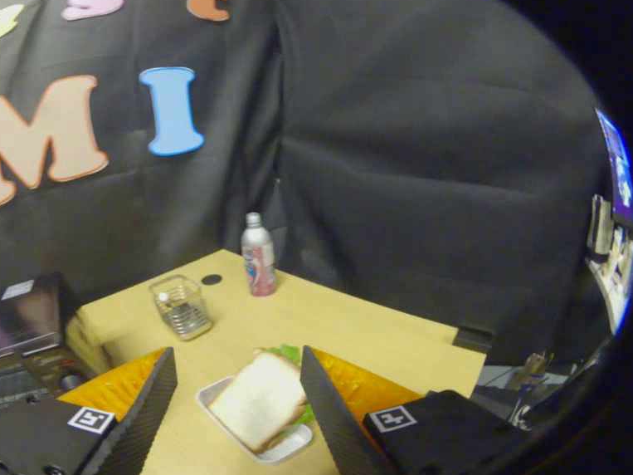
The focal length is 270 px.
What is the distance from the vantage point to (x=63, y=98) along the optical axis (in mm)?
338

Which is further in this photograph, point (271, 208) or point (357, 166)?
point (271, 208)

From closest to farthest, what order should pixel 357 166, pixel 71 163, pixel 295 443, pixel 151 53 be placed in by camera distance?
pixel 295 443 → pixel 71 163 → pixel 151 53 → pixel 357 166

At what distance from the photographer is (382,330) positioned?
45.0cm

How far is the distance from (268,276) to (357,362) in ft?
0.915

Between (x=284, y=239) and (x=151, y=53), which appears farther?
(x=284, y=239)

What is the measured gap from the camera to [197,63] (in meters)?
0.609

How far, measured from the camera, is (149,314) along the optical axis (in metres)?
0.463

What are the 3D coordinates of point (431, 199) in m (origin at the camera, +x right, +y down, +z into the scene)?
(0.345, -0.124, 0.745)

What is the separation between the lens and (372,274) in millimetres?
955

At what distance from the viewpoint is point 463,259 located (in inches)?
29.30

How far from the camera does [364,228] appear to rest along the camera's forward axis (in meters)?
0.910

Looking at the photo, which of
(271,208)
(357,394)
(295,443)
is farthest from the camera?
(271,208)

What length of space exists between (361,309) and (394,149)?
1.744 ft

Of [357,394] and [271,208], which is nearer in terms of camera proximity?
[357,394]

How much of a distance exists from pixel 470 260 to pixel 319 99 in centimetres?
74.6

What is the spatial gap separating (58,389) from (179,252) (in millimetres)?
639

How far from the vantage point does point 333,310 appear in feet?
1.679

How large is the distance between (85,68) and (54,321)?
689mm

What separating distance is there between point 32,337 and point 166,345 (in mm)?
279

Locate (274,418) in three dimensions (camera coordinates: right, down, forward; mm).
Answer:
(-26, 193, 198)

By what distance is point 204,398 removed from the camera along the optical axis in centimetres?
25.7

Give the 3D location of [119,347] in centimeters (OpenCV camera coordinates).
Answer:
(-33.7, 23.1, 35.2)
